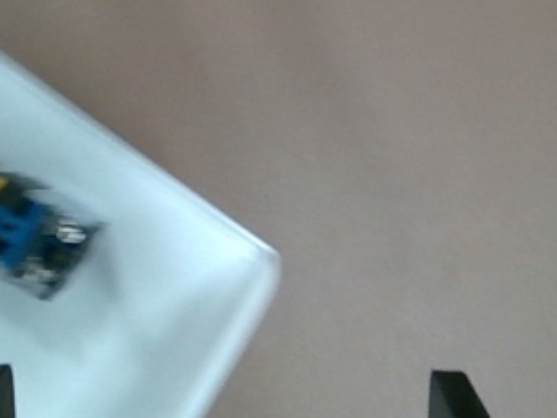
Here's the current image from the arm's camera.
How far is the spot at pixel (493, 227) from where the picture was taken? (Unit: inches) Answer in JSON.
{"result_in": 17}
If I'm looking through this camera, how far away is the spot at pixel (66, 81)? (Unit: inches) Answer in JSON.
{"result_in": 16}
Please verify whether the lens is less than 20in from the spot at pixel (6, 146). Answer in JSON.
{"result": true}
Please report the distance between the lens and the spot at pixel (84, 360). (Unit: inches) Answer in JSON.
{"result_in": 11}
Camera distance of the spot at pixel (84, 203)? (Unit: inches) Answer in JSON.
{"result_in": 11}
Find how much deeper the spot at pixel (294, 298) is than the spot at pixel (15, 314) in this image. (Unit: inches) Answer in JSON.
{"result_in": 6}
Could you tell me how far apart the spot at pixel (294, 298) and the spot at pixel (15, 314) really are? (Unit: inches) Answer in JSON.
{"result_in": 7}
